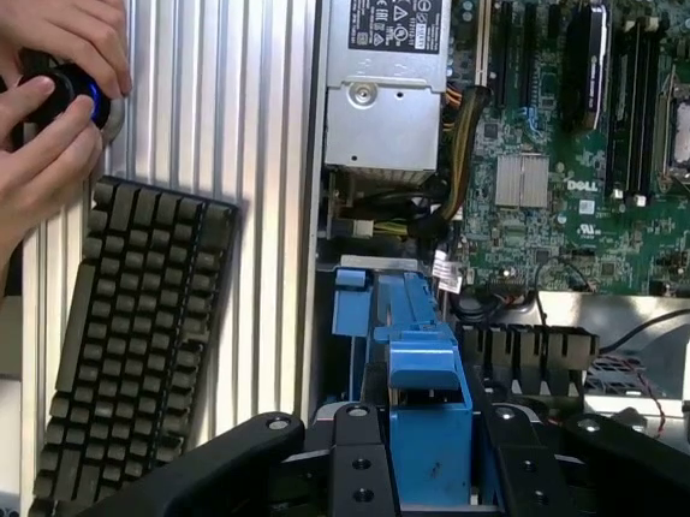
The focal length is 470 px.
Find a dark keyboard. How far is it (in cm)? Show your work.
Location: (131, 336)
Edges: (64, 345), (200, 374)
Size in pixels = √((200 - 64)² + (374 - 345)²) = 139 px
True size ≈ 12.0 cm
Depth = focal length × true size / size in pixels = 470 × 12.0 / 139 = 40.6 cm
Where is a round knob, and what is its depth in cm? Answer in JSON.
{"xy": [60, 95], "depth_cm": 38.1}
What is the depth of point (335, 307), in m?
0.274
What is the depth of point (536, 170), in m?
0.403
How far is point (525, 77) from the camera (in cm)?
40.1
